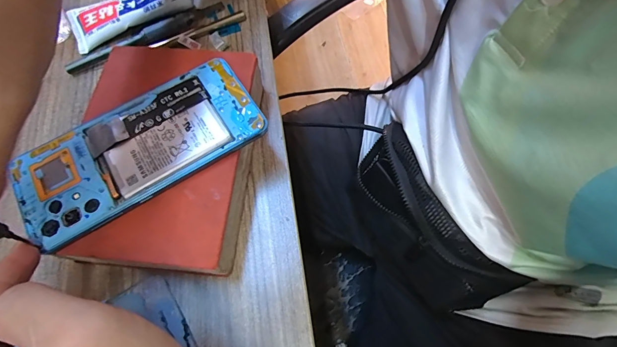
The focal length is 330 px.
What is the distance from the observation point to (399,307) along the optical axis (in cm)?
39.3

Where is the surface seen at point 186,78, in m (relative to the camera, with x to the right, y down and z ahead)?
(-0.087, -0.068, 0.237)

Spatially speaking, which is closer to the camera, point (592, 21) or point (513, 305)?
point (592, 21)

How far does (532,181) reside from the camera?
20.7 centimetres

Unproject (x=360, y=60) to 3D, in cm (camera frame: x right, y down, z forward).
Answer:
(19.1, -41.3, 121.9)

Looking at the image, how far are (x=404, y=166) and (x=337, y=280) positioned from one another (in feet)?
0.76

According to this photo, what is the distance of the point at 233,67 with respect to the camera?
0.24 m

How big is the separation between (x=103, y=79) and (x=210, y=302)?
0.18 metres

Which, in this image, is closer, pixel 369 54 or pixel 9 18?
pixel 9 18

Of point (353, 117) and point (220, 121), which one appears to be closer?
point (220, 121)

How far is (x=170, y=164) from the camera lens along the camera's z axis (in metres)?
0.21

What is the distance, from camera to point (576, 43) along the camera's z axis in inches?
6.74

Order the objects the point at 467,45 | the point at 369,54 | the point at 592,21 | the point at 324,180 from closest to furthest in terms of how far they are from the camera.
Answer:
the point at 592,21
the point at 467,45
the point at 324,180
the point at 369,54

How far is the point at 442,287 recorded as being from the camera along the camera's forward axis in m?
0.32

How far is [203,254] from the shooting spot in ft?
0.65

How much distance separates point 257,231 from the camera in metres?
0.24

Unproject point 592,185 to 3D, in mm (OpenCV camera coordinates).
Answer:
(146, 6, 173)

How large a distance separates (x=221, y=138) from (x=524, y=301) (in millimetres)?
320

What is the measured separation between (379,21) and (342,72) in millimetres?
234

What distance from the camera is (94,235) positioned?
202mm

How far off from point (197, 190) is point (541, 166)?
0.21 meters

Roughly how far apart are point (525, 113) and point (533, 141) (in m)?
0.02

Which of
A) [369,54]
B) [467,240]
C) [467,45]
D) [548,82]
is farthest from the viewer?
[369,54]
